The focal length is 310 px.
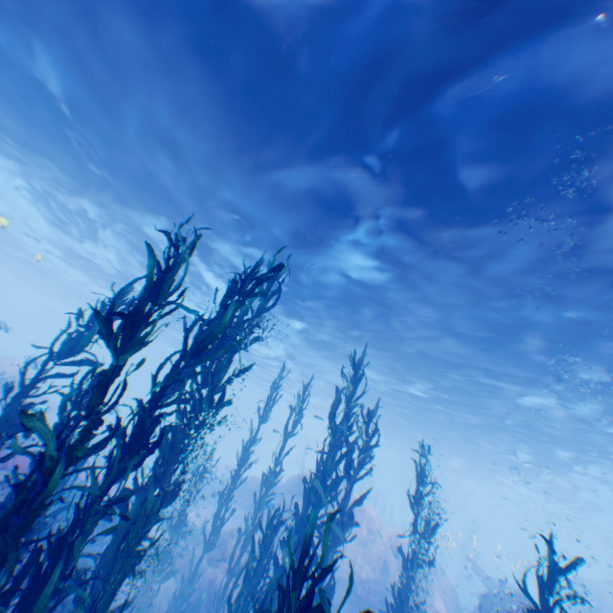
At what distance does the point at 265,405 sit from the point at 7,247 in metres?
38.6

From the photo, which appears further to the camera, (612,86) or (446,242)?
(446,242)

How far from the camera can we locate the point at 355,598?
13.5m

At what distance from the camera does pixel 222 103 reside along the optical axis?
815 cm

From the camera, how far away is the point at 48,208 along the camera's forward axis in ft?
62.4

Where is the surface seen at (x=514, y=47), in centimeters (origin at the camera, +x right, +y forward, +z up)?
(349, 513, 434)

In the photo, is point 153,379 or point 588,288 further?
point 588,288

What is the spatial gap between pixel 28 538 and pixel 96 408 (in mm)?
2495

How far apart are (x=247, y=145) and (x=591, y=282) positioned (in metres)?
10.4

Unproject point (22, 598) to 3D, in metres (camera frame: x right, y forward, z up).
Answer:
(-3.06, 3.30, -3.14)

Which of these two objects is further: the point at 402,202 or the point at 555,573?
the point at 402,202

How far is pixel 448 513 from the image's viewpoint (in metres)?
47.7

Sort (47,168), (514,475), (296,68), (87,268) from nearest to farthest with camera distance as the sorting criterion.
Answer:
(296,68)
(47,168)
(87,268)
(514,475)

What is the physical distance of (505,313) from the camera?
11.0 m

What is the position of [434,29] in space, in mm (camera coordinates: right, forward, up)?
(2221, 5324, 4817)

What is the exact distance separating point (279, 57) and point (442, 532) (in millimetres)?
58947

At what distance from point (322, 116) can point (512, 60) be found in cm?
384

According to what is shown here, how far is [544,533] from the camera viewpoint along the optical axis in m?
72.6

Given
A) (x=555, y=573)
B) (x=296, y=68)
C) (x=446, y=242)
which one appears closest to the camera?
(x=555, y=573)

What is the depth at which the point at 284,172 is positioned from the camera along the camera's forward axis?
30.7 ft

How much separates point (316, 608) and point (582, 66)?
863 centimetres

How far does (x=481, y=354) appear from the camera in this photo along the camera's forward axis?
14016 mm

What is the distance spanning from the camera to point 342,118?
725 centimetres
